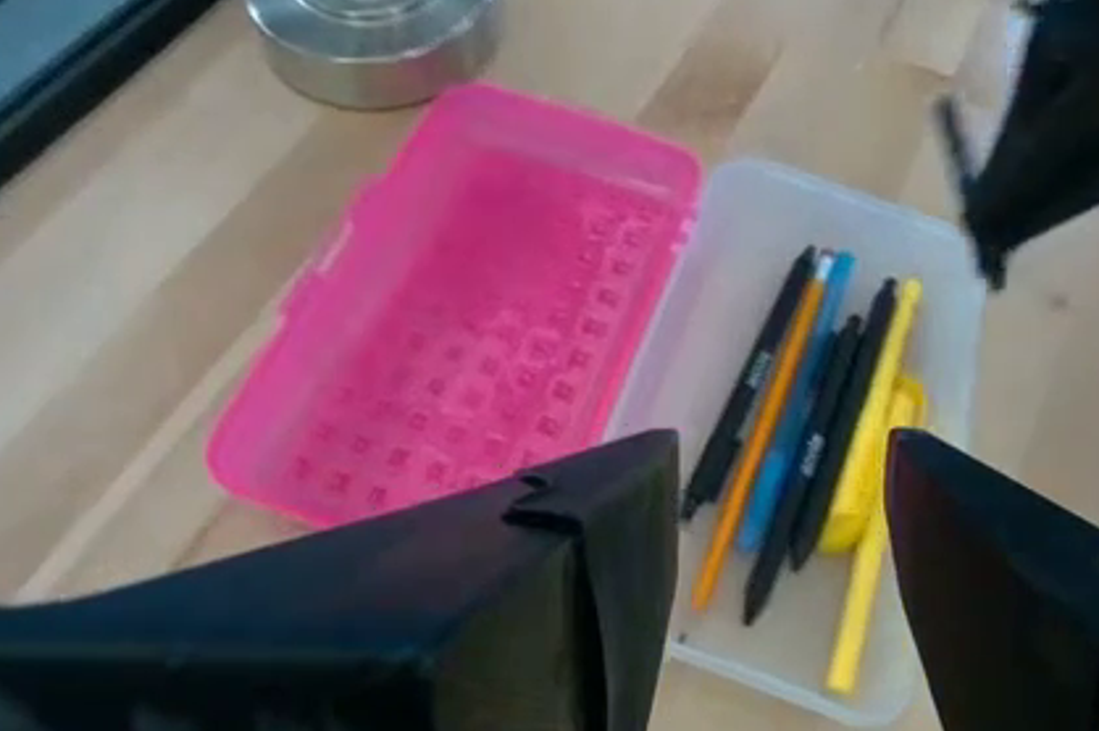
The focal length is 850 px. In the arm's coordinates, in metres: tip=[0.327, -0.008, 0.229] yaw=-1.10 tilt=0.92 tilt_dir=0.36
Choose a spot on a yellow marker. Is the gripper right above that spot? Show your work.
Yellow marker: at (855, 506)
Where the gripper would land: (622, 716)
Gap right in the image ≈ 0.091 m
Gap up in the image ≈ 0.077 m
Image right, in the arm's axes = (cos(yaw), sin(yaw)) = (cos(-1.10), sin(-1.10)) = (0.454, -0.891)
Image up, in the arm's axes = (-sin(yaw), cos(yaw)) = (0.891, 0.454)
Move = gap right * image right + gap up * image up = 0.091 * (0.454, -0.891) + 0.077 * (0.891, 0.454) = (0.110, -0.046) m
New position = tip + move = (0.327, -0.008) + (0.110, -0.046) = (0.437, -0.054) m
Length of the move = sqrt(0.110^2 + (-0.046)^2) = 0.119 m
Lined up (within 0.02 m)? 0.119 >= 0.02, so no
